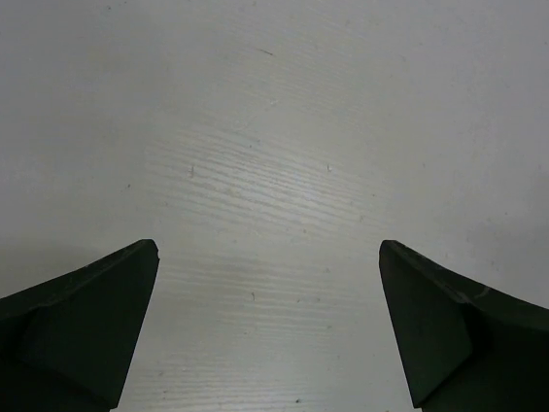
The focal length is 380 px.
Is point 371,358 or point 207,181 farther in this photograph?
point 371,358

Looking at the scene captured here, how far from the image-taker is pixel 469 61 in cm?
29.6

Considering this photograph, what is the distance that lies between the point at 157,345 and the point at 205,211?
0.249 feet

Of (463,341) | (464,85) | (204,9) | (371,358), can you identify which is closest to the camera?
(463,341)

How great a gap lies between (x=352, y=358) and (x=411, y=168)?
0.138 m

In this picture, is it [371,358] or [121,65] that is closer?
[121,65]

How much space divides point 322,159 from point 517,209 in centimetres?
19.2

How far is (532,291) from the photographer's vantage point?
0.317 meters

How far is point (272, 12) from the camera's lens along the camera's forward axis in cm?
23.5

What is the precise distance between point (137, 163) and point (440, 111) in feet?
0.723

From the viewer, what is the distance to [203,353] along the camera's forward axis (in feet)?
0.697

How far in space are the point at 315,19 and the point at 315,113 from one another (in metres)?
0.062

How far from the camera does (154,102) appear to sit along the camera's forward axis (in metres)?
0.207

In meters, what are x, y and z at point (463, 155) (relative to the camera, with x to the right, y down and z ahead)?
(0.149, -0.039, 0.292)

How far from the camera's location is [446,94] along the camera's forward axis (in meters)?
0.286

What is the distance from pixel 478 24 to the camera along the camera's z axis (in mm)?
300

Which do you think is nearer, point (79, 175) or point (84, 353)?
point (84, 353)

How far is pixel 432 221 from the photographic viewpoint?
0.278 metres

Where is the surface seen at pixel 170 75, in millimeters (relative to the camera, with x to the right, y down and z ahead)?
(-57, -72, 210)

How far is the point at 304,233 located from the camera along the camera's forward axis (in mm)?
238

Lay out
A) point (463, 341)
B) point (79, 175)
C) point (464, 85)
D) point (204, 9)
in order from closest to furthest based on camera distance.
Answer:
point (463, 341), point (79, 175), point (204, 9), point (464, 85)

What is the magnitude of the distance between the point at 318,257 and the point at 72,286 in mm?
165

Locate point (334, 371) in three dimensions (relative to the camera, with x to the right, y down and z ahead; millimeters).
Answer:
(39, 107, 243)
